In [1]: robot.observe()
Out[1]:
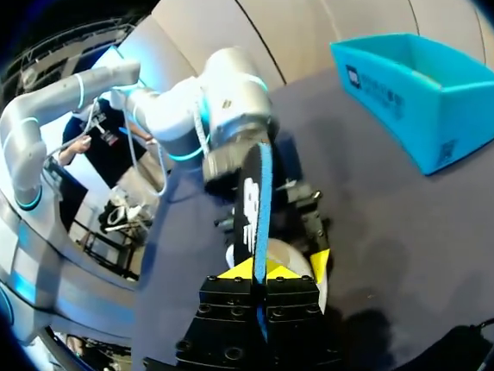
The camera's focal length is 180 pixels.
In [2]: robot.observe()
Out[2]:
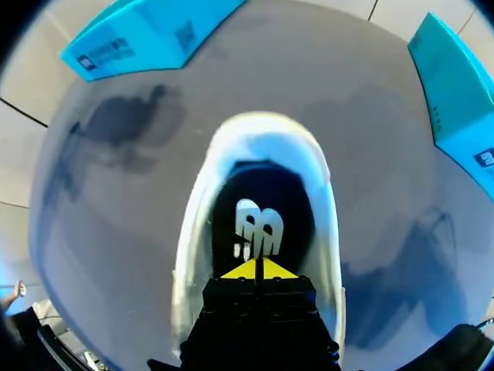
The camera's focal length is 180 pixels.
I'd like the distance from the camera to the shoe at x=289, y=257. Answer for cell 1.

136 mm.

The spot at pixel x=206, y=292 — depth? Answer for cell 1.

76 mm.

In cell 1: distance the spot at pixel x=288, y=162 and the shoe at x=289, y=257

238 mm.

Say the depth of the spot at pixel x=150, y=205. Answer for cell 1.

1195 mm.

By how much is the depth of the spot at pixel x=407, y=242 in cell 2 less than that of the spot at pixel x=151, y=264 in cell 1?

232 mm.

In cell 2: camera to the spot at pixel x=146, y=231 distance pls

185 mm.

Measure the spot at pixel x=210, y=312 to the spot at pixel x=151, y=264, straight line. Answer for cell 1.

405 mm.

